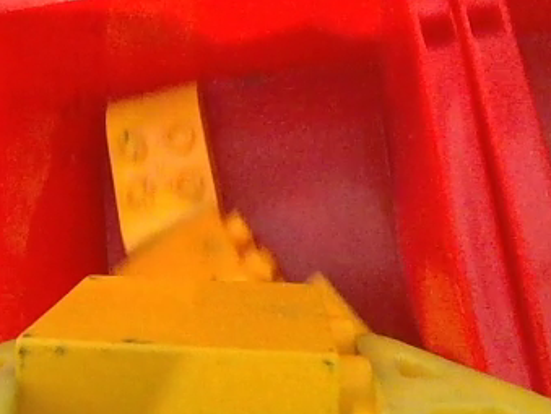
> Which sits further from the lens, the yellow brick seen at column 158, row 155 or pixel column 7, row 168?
The yellow brick seen at column 158, row 155 is deeper.
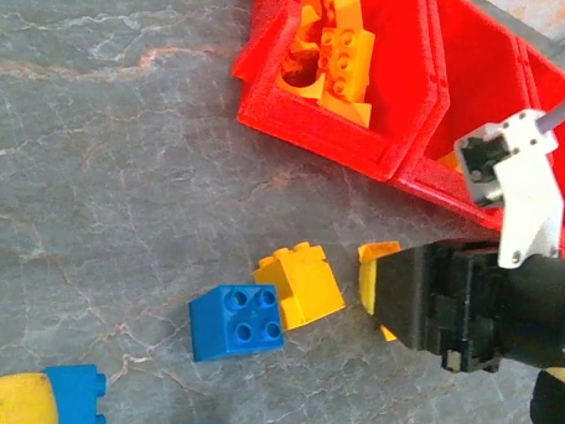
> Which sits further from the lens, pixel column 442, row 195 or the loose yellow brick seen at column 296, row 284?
Pixel column 442, row 195 is deeper.
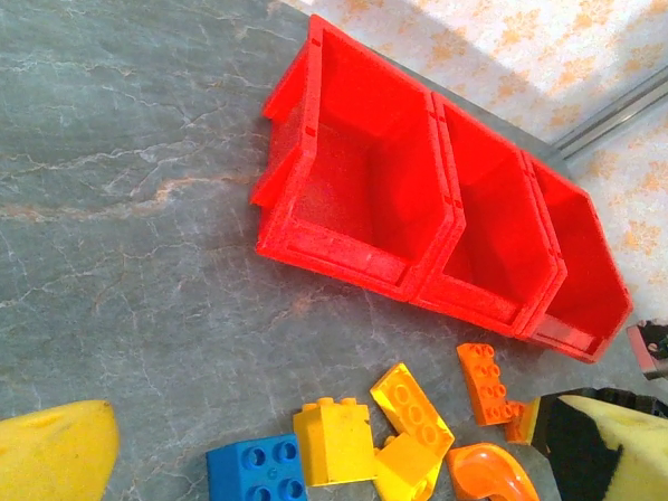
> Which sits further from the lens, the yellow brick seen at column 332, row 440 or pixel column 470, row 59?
Pixel column 470, row 59 is deeper.
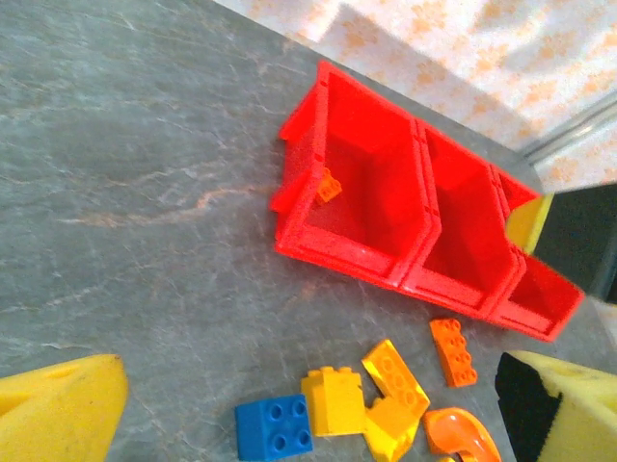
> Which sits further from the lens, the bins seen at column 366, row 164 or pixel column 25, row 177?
The bins seen at column 366, row 164 is deeper.
